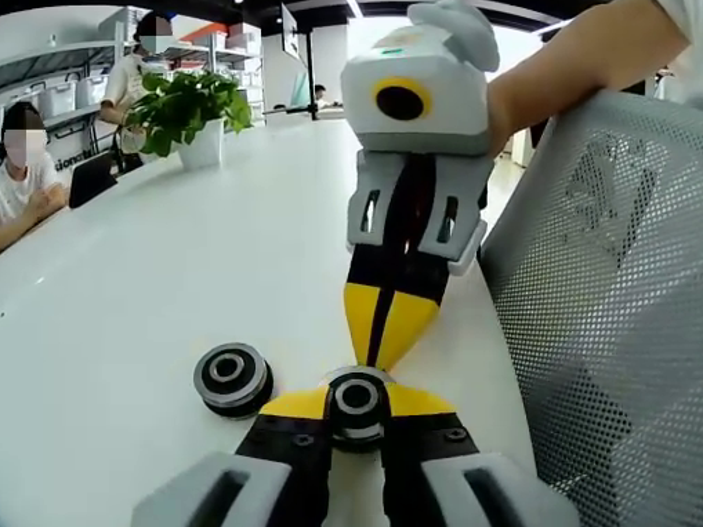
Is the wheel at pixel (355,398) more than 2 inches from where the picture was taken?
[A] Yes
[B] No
A

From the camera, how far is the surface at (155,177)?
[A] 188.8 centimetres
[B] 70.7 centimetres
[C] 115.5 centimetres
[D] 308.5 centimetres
B

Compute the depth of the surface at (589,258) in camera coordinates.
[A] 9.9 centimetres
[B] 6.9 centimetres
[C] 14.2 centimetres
C

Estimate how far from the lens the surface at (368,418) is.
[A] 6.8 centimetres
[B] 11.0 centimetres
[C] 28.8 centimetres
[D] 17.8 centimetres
B

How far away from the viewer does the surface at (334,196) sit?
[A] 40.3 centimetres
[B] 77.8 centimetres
A

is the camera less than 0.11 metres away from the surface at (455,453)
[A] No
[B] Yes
B

